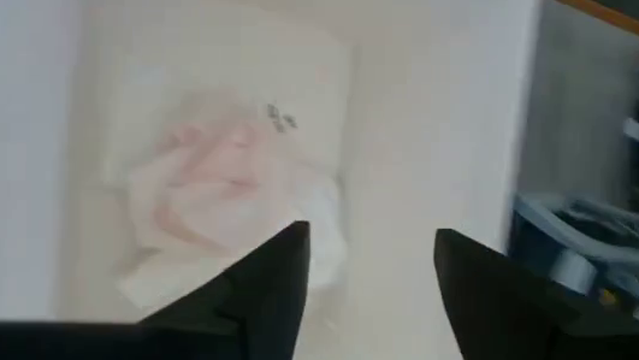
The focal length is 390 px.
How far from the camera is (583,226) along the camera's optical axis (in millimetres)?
1023

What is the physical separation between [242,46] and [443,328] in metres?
0.308

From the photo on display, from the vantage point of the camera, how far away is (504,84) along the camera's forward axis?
10.92 inches

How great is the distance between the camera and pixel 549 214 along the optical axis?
1.042 meters

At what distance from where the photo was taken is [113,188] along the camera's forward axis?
0.332 metres

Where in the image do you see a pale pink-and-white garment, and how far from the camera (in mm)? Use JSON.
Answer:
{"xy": [232, 198], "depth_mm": 337}

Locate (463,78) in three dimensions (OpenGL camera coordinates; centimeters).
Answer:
(11.4, 8.0, -30.5)

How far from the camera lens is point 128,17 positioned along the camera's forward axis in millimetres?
328

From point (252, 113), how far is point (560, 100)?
198.8 cm

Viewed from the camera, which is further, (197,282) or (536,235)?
(536,235)

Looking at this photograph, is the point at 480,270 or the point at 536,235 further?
the point at 536,235

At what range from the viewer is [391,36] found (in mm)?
373

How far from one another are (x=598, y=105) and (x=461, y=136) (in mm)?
2265

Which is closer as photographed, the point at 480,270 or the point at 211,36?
the point at 480,270

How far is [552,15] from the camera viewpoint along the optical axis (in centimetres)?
179.5

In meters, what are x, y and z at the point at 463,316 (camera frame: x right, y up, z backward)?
(0.032, -0.030, -0.085)

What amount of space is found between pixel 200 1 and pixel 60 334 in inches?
14.56

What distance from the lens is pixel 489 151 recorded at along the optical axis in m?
0.286
